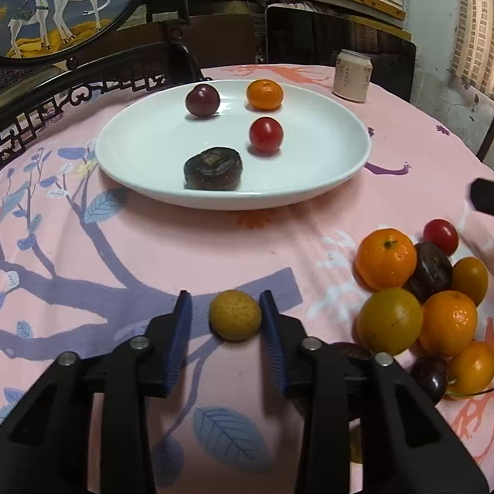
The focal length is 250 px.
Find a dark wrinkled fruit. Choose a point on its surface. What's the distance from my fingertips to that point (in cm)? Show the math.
Where the fingertips would meet: pixel (223, 298), depth ≈ 13.1 cm
Dark wrinkled fruit: pixel (216, 169), depth ≈ 15.8 cm
Ahead = object depth - fingertip depth = 15.8 - 13.1 = 2.7 cm
Right of the fingertips ≈ -0.5 cm
Down from the fingertips ≈ -7.8 cm
Total distance = √(ahead² + right² + down²) = √(2.7² + (-0.5)² + (-7.8)²) = 8.3 cm
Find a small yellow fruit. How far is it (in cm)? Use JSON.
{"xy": [234, 312], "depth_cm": 10.6}
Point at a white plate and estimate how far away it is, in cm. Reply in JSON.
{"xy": [145, 145], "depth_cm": 22.6}
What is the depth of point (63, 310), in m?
0.123
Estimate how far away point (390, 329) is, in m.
0.087
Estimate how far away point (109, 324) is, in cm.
12.0
